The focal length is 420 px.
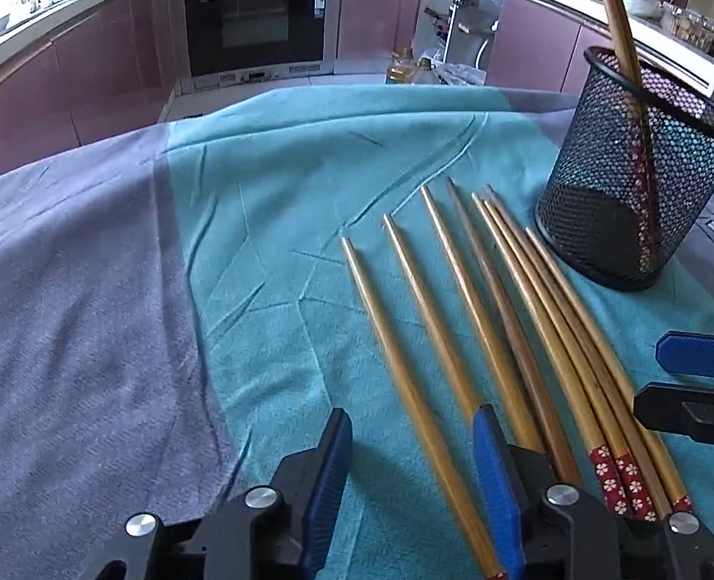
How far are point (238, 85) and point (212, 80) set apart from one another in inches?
5.97

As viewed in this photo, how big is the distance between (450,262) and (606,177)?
8.1cm

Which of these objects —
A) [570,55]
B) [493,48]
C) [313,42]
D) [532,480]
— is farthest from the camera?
[313,42]

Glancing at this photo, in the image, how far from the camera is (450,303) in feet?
0.538

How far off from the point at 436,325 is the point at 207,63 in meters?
2.330

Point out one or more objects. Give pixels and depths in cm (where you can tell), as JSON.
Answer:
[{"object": "teal cloth", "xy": [246, 254], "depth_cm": 17.4}, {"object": "oven", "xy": [256, 13], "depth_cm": 178.5}, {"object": "black mesh cup", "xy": [636, 175]}]

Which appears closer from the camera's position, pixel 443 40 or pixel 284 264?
pixel 284 264

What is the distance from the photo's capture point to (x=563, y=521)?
2.42 inches

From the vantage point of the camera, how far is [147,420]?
123 mm

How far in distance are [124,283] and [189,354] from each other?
5.0 centimetres

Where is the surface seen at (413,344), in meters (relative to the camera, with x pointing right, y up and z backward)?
(0.021, -0.020, -0.150)

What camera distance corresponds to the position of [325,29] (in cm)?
193.9

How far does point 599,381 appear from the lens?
13.7 centimetres

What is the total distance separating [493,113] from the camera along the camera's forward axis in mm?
279

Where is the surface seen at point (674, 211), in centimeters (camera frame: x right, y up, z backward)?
(13.6, 3.7, -13.9)

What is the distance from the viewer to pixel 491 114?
0.278m

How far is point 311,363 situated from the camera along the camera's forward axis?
0.468ft

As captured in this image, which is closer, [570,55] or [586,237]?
[586,237]
